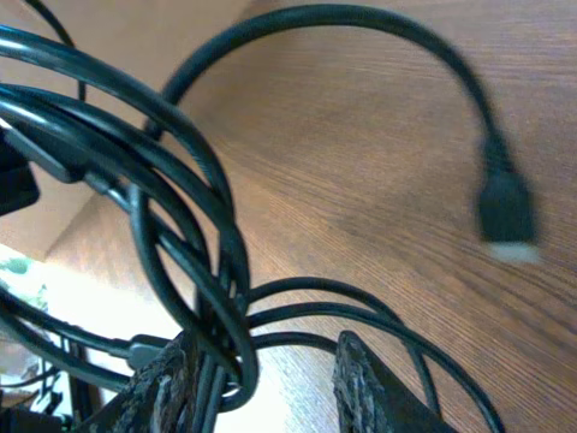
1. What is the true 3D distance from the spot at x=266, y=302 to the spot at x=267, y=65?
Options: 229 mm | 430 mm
430 mm
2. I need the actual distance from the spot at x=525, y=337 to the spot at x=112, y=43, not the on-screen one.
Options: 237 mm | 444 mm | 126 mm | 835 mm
835 mm
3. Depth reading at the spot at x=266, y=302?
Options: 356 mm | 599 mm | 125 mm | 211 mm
356 mm
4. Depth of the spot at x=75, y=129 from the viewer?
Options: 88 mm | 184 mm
88 mm
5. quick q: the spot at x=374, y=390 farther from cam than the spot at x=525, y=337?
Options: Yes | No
No
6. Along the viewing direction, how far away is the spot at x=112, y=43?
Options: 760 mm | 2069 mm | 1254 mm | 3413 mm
760 mm
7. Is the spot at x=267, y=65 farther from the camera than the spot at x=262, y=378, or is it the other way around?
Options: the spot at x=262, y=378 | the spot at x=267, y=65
the spot at x=267, y=65
